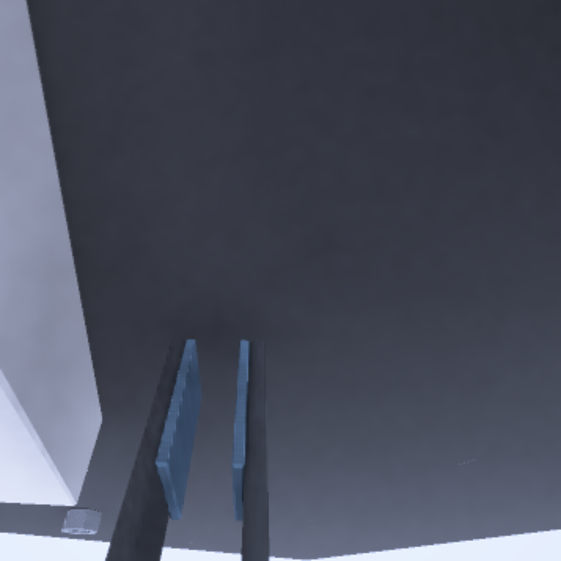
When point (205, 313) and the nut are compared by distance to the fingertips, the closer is point (205, 313).
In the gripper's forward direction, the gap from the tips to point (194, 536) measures 0.095 metres.
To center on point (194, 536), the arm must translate left.
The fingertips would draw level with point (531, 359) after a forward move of 0.014 metres.
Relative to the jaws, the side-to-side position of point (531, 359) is 0.100 metres to the right.
